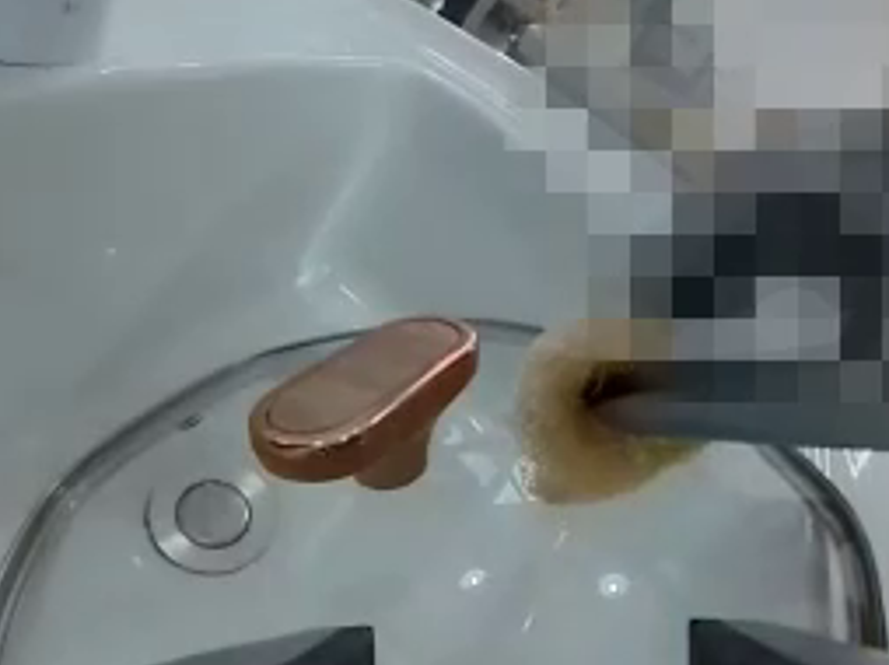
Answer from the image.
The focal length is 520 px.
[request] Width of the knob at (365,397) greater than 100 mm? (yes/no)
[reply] No
